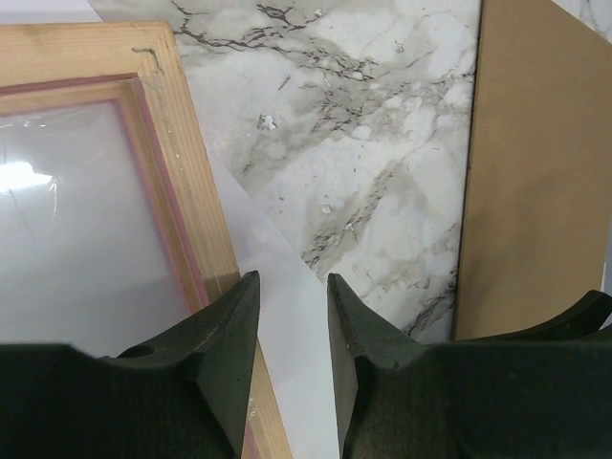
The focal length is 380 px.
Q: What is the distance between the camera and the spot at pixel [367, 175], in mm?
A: 208
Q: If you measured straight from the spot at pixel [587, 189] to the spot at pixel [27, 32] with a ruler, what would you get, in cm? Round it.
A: 47
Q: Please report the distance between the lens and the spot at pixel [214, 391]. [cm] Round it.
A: 8
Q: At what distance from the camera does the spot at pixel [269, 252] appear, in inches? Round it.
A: 7
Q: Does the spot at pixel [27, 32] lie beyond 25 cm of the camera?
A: nope
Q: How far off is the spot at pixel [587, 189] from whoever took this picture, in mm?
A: 389
